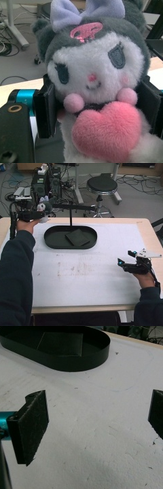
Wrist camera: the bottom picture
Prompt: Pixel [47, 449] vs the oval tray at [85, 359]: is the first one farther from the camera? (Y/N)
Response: N

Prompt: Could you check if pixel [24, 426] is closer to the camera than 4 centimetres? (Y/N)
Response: N

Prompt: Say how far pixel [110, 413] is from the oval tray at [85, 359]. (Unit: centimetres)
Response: 11.6 centimetres

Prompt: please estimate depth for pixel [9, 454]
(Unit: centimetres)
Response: 16.5 centimetres

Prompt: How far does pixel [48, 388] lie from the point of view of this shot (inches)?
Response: 9.6 inches

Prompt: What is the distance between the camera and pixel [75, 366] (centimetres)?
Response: 27.0 centimetres

